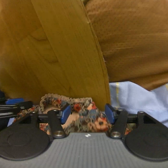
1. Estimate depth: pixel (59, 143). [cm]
About 4.8 centimetres.
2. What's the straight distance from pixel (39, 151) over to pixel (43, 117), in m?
That's roughly 0.050 metres.
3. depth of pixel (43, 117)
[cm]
About 8.5 centimetres from the camera.
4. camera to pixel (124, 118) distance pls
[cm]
Approximately 7.6 centimetres.
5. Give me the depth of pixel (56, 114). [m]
The depth is 0.091 metres.
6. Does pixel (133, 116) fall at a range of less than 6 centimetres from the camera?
No
